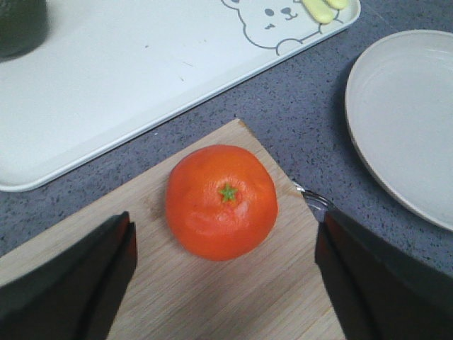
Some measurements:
How wide do my fingers need to spread to hold the orange located at (222, 207) (centimetres)? No need to be exact.

7

How far is the white tray located at (120, 66) from where the picture was taken (centimetres)? No need to be exact.

31

